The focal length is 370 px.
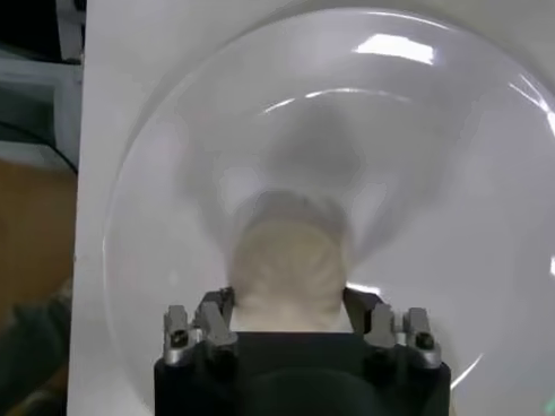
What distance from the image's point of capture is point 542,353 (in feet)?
0.836

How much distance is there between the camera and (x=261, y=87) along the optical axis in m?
0.229

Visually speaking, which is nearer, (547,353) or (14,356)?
(547,353)

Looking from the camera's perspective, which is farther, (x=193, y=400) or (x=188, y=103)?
(x=188, y=103)

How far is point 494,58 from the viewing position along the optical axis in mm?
221

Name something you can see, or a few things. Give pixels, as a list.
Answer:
- bun [287, 271]

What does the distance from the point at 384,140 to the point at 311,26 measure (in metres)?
0.083

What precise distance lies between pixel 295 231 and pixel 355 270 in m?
0.051

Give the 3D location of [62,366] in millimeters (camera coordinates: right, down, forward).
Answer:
(-505, 373, 853)

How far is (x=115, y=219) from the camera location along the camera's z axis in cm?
23.5

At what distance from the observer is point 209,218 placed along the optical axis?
24.8cm

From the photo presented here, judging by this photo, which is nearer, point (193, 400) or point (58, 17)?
point (193, 400)

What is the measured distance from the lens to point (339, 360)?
0.482ft

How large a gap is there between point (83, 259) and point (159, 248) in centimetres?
6.0

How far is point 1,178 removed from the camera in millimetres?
1036

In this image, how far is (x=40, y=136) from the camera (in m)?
0.768

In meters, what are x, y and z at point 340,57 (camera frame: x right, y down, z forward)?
(0.038, -0.092, 0.226)

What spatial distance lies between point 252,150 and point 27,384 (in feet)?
2.650
